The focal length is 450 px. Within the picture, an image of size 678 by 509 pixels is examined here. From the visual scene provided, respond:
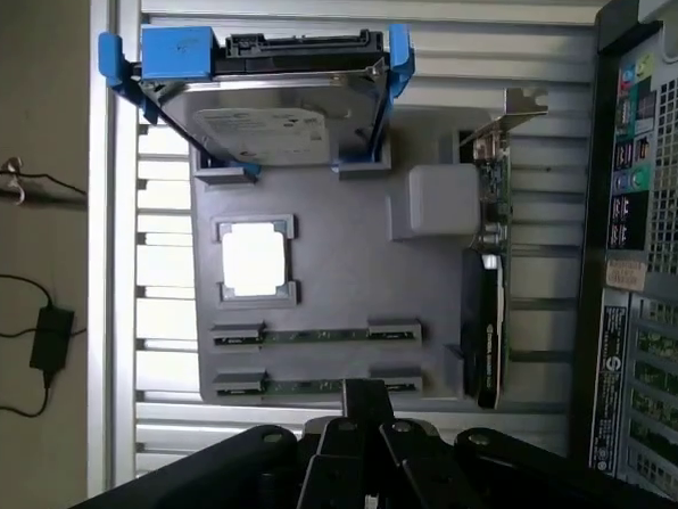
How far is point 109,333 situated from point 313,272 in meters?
0.162

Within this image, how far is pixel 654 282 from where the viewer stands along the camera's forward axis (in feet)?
0.864

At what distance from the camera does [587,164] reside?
12.40 inches

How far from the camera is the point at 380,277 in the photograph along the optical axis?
1.052 feet

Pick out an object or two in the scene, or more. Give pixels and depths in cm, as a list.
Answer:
- CPU (256, 262): 30.8 cm
- ram (316, 385): 32.3 cm
- grey fixture plate (342, 273): 32.1 cm
- slatted aluminium table (478, 44): 33.0 cm
- green expansion card (487, 294): 25.0 cm

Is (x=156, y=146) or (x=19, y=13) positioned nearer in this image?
(x=156, y=146)

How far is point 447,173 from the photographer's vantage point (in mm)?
183

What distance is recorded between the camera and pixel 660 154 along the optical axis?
26.6cm

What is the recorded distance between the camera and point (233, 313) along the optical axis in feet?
1.052

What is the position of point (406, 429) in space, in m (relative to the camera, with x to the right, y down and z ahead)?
(0.017, 0.044, 0.111)

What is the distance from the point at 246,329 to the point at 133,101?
164 mm

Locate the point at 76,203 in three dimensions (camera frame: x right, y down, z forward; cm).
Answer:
(-37.3, -7.3, 62.7)

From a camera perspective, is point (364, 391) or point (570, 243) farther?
point (570, 243)

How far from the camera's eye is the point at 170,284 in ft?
1.080

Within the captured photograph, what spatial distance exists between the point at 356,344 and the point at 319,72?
0.662 ft

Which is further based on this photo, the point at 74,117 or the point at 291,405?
the point at 74,117

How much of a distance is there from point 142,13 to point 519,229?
0.320 metres

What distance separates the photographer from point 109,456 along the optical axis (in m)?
0.332
